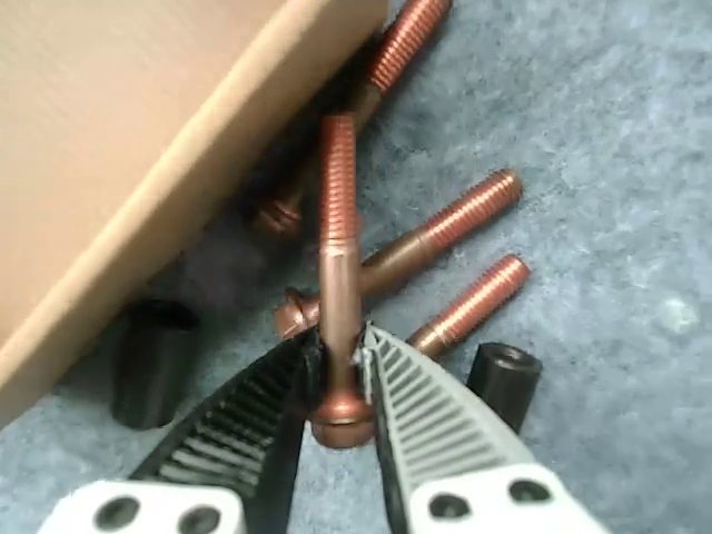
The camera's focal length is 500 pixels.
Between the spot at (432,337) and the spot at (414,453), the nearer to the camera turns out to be the spot at (414,453).
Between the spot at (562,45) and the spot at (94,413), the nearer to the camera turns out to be the spot at (562,45).
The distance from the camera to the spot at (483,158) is 13.2 centimetres.
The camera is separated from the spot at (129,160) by 13.6 centimetres.
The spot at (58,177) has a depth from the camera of 13.9 centimetres.
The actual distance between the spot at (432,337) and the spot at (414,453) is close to 5.2 centimetres.
